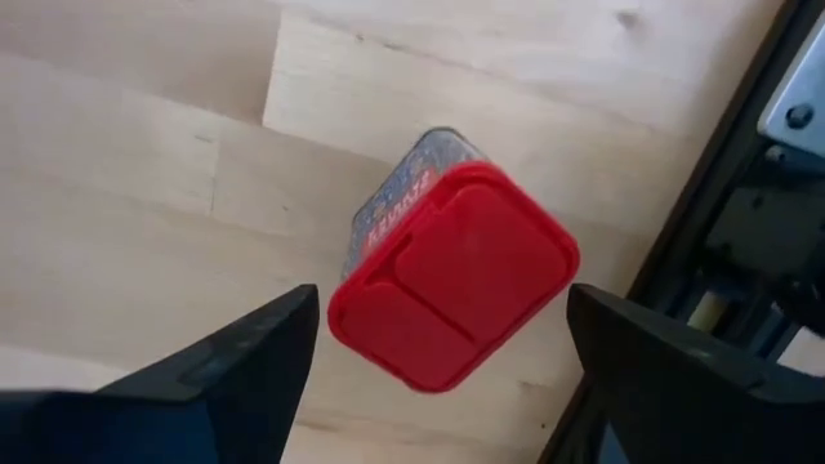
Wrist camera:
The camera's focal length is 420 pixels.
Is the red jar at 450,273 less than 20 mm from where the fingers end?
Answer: Yes.
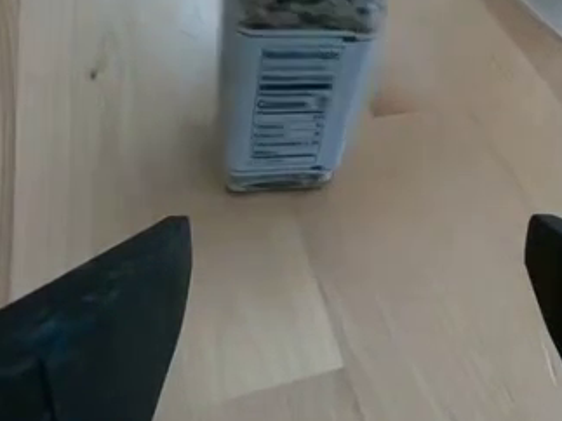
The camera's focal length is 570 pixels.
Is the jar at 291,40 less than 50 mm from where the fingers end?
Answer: No.
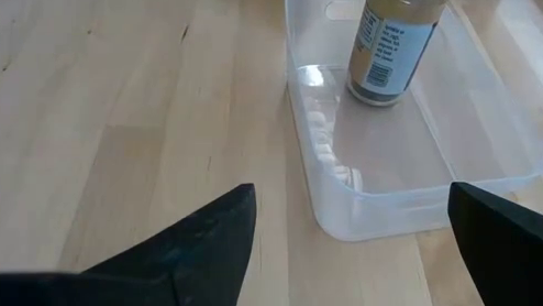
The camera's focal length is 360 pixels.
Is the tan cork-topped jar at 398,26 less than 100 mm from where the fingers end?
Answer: No.
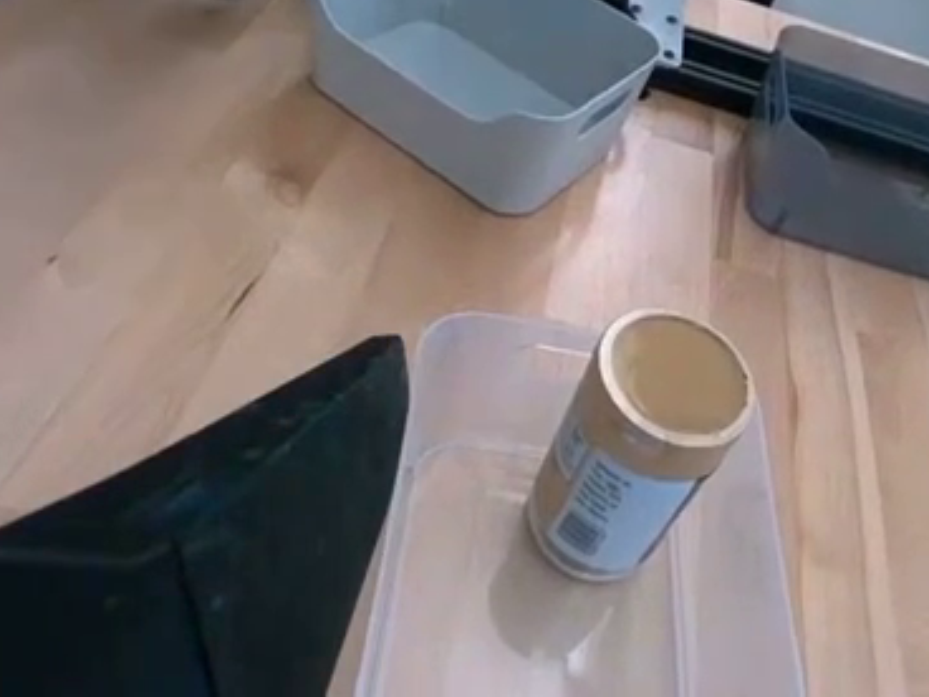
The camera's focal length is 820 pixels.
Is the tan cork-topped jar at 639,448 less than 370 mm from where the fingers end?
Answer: Yes.
